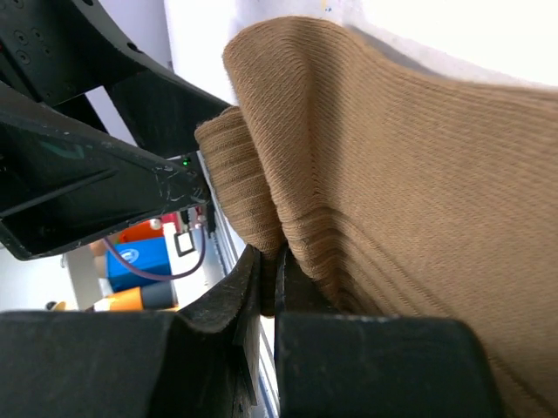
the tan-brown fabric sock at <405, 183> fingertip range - 0.083 m
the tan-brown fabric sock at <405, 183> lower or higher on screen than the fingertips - higher
